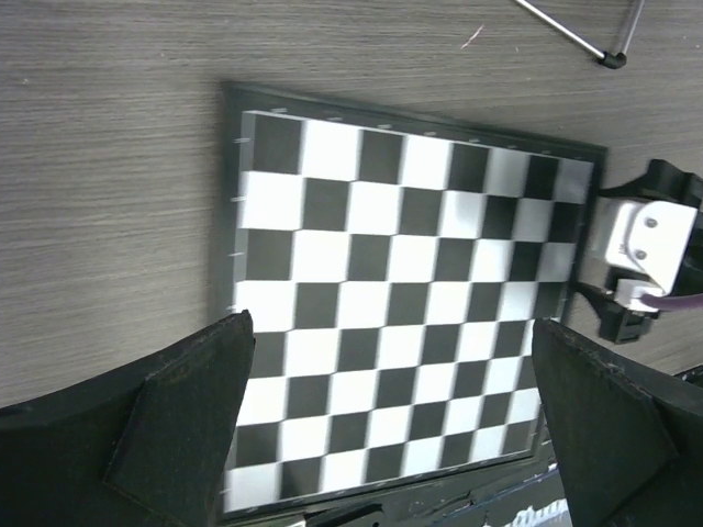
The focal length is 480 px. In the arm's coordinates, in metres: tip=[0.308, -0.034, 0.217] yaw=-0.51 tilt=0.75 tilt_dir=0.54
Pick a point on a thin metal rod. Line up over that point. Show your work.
Thin metal rod: pixel (551, 22)
Going straight down, the gripper lands at: (275, 232)
Gap right in the picture ≈ 0.228 m
Gap up in the picture ≈ 0.152 m
Picture right, in the arm's axes = (cos(yaw), sin(yaw)) = (cos(-0.51), sin(-0.51)) = (0.873, -0.488)
Picture up, in the arm's axes = (-sin(yaw), cos(yaw)) = (0.488, 0.873)
Move = gap right · picture right + gap up · picture up = 0.228 · (0.873, -0.488) + 0.152 · (0.488, 0.873) = (0.273, 0.021) m
Goal = tip + move = (0.308, -0.034) + (0.273, 0.021) = (0.581, -0.013) m
Distance to move = √(0.273² + 0.021²) = 0.274 m
Lined up before the move (within 0.02 m)? 0.274 ≥ 0.02, so no
